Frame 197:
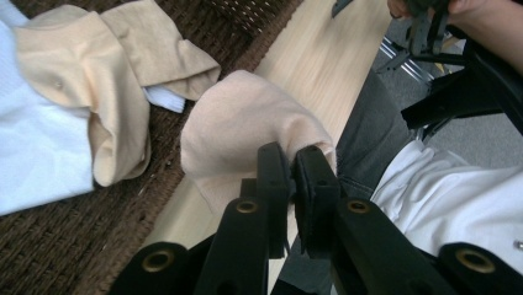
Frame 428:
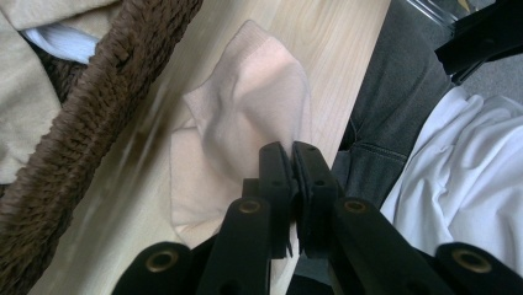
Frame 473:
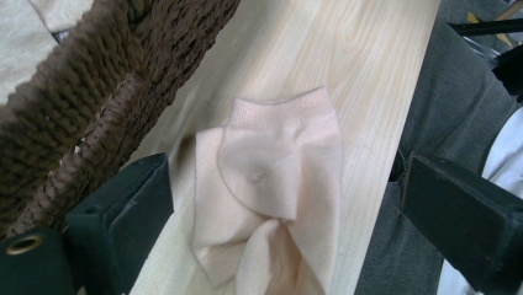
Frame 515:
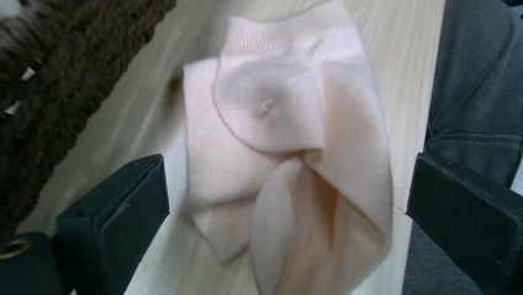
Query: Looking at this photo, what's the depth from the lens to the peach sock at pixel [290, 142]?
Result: 10.9 centimetres
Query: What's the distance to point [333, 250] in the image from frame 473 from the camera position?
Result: 13.3 centimetres
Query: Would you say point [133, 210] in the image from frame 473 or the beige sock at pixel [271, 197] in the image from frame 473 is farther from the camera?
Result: The beige sock at pixel [271, 197] in the image from frame 473
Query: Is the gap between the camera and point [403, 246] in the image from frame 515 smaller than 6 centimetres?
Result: No
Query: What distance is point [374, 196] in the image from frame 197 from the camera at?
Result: 44.9 centimetres
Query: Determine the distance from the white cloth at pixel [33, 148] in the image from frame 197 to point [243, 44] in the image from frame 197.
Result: 23.8 centimetres
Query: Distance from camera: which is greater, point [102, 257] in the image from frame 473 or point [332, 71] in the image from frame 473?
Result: Point [332, 71] in the image from frame 473
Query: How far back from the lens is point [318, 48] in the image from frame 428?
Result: 25.3 centimetres
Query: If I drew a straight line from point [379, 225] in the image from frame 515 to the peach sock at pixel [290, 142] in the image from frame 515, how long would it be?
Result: 4.5 centimetres
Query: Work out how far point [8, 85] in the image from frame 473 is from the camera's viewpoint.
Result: 14.9 centimetres
